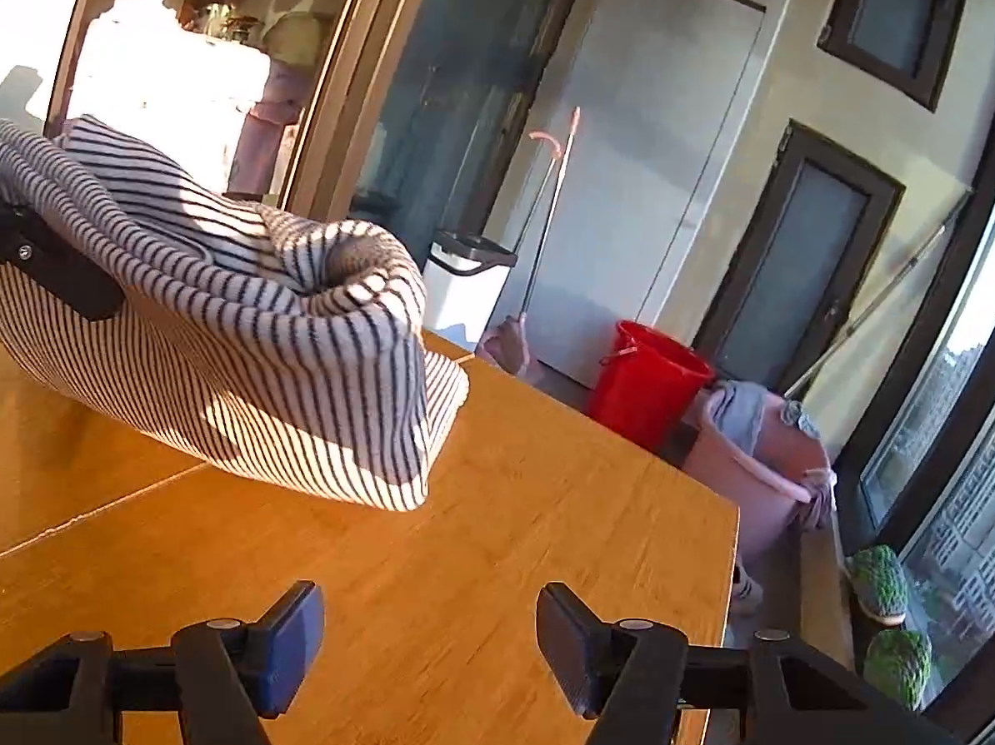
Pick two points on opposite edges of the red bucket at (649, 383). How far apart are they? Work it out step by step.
Real size ≈ 30.7 cm
Edge pixels: (601, 362), (686, 409)
Apparent size = √((686 − 601)² + (409 − 362)²) = 97 px
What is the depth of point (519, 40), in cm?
180.1
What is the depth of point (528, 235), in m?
2.006
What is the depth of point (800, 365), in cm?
183.3
